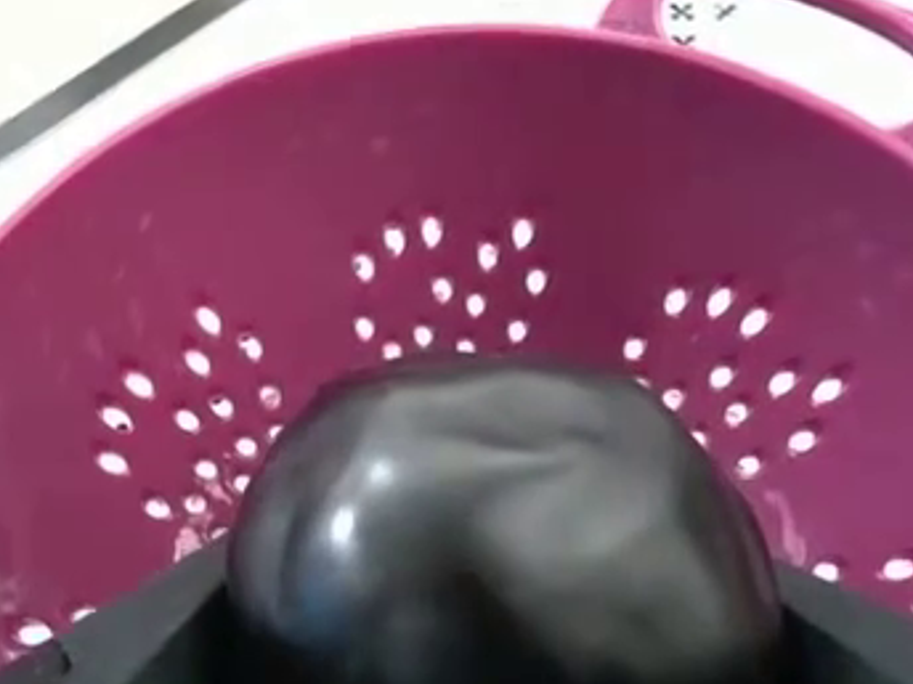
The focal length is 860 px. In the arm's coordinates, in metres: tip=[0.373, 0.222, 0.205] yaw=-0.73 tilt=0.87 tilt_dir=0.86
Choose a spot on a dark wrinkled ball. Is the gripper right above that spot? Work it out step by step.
Dark wrinkled ball: pixel (508, 613)
Where the gripper would land: (479, 568)
Offset right in the image ≈ 0.000 m
Offset up in the image ≈ -0.016 m
Image right, in the arm's axes = (cos(yaw), sin(yaw)) = (cos(-0.73), sin(-0.73)) = (0.745, -0.667)
Image up, in the arm's axes = (-sin(yaw), cos(yaw)) = (0.667, 0.745)
Move = offset right × image right + offset up × image up = 0.000 × (0.745, -0.667) + (-0.016) × (0.667, 0.745) = (-0.011, -0.012) m
Target = tip + move = (0.373, 0.222) + (-0.011, -0.012) = (0.362, 0.210) m
Distance to move = √((-0.011)² + (-0.012)²) = 0.016 m
Lined up (within 0.02 m)? 0.016 < 0.02, so yes
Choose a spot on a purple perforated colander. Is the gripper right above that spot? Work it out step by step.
Purple perforated colander: pixel (489, 189)
Where the gripper would land: (479, 568)
Offset right in the image ≈ 0.005 m
Offset up in the image ≈ 0.066 m
Image right, in the arm's axes = (cos(yaw), sin(yaw)) = (cos(-0.73), sin(-0.73)) = (0.745, -0.667)
Image up, in the arm's axes = (-sin(yaw), cos(yaw)) = (0.667, 0.745)
Move = offset right × image right + offset up × image up = 0.005 × (0.745, -0.667) + 0.066 × (0.667, 0.745) = (0.048, 0.046) m
Target = tip + move = (0.373, 0.222) + (0.048, 0.046) = (0.421, 0.268) m
Distance to move = √(0.048² + 0.046²) = 0.066 m
Lined up (within 0.02 m)? 0.066 ≥ 0.02, so no
